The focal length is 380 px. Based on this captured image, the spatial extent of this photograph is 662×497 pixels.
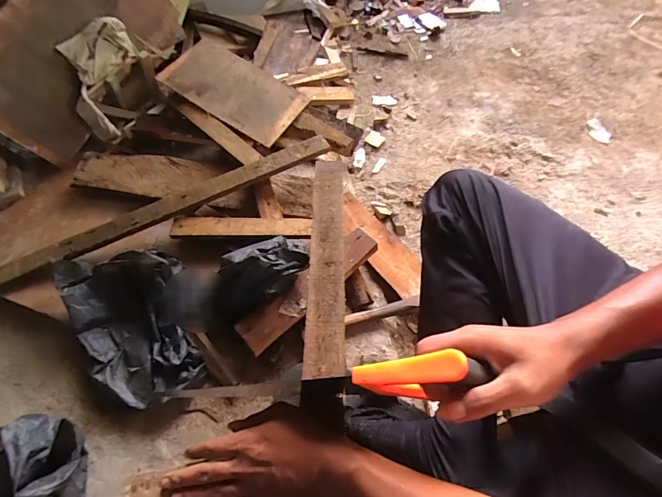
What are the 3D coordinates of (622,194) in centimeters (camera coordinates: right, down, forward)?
(73.9, -13.7, 95.2)

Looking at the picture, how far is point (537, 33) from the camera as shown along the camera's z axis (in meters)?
1.374

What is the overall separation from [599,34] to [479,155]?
85.3 centimetres

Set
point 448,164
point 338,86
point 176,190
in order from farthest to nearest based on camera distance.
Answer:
1. point 338,86
2. point 448,164
3. point 176,190

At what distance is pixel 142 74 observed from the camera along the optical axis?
1.011 metres

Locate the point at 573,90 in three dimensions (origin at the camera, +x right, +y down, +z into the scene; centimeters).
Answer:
(77.8, -50.9, 120.8)

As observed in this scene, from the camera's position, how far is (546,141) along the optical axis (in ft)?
3.484

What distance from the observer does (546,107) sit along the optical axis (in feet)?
3.743

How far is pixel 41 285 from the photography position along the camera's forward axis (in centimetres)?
71.3

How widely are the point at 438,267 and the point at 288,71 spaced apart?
0.787 meters

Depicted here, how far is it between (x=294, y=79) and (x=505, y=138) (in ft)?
2.003

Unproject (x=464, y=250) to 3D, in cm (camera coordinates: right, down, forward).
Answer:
(19.8, 0.3, 55.7)

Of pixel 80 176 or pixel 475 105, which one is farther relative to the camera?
pixel 475 105

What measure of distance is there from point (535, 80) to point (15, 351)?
60.06 inches

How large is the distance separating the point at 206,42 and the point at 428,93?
65.2 cm

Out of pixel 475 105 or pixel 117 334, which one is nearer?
pixel 117 334

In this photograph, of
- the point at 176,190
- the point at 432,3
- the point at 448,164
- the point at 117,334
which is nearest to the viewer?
the point at 117,334

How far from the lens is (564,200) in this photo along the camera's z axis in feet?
3.090

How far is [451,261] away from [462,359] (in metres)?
0.292

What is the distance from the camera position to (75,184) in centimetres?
85.4

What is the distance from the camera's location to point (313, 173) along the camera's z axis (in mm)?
913

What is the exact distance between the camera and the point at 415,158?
3.292 ft
